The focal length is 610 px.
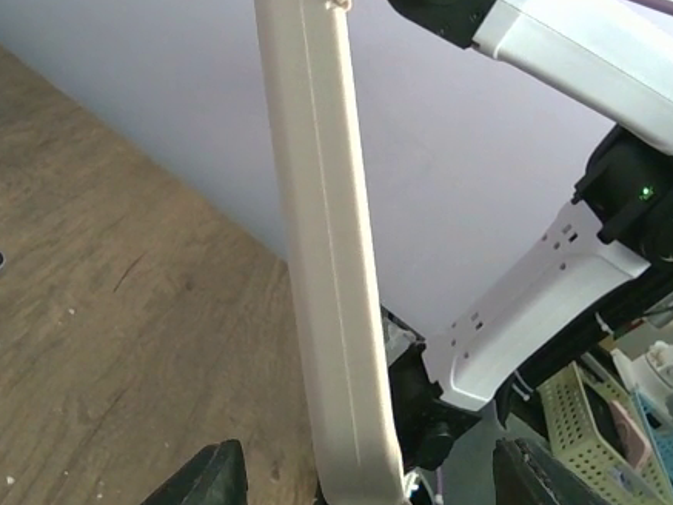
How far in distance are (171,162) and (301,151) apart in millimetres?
762

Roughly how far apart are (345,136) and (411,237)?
752mm

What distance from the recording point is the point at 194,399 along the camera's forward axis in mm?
530

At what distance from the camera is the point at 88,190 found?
62.7 centimetres

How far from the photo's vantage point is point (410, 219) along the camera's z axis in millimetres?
814

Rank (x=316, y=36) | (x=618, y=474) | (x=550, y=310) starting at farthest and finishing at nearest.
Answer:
(x=618, y=474) > (x=550, y=310) > (x=316, y=36)

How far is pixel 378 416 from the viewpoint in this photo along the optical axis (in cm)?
8.7

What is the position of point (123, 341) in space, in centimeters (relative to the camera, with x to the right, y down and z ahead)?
(-18.1, 7.6, 52.2)

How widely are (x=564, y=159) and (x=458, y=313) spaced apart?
0.268 metres

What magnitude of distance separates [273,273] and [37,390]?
35.0cm

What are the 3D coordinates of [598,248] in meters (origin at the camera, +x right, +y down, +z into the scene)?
(0.188, -0.003, 0.422)

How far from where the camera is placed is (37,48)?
75.9 centimetres

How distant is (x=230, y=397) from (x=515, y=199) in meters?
0.450

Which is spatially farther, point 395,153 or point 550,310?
point 395,153

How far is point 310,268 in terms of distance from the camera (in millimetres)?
84

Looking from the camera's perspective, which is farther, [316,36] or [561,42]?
[561,42]

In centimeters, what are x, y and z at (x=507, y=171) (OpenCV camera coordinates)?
(22.1, -10.4, 76.8)

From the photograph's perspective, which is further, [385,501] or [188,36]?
[188,36]

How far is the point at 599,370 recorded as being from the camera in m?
1.102

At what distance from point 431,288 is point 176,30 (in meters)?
0.476

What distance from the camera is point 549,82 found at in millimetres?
337

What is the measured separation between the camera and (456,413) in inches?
20.04

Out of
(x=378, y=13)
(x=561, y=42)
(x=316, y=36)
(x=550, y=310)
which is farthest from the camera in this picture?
(x=378, y=13)
